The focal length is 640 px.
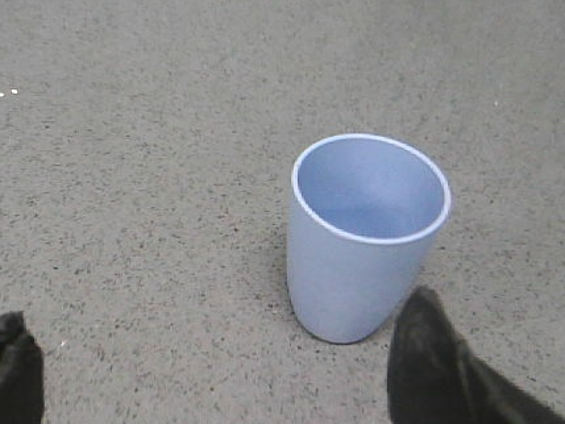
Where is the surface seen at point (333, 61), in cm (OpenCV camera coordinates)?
(4.6, -13.8, 59.8)

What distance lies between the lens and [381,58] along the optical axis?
1.997ft

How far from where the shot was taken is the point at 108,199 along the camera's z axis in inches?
17.59

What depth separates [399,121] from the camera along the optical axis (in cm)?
54.3

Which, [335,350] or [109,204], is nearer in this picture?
[335,350]

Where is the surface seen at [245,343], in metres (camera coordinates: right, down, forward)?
(-0.022, 0.077, 0.376)

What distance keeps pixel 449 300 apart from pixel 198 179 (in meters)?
0.192

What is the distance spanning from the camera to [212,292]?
0.399 meters

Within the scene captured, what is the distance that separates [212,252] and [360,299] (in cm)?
12.4

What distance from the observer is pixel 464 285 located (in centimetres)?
42.5

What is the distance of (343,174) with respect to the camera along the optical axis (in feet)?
1.197

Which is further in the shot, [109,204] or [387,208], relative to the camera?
[109,204]

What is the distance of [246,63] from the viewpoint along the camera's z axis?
0.584 m

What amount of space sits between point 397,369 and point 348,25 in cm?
57.1

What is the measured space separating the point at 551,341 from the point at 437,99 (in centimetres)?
24.5

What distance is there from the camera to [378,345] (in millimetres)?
386

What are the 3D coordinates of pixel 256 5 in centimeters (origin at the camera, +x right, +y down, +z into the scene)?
(-2.7, -20.9, 65.9)

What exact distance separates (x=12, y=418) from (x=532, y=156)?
496 mm

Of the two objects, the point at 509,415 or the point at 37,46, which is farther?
the point at 37,46

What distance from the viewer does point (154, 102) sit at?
1.743ft

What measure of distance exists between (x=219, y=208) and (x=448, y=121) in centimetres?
21.7

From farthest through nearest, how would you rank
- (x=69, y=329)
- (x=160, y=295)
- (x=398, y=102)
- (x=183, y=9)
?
(x=183, y=9) → (x=398, y=102) → (x=160, y=295) → (x=69, y=329)

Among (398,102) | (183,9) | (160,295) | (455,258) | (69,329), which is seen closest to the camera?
(69,329)
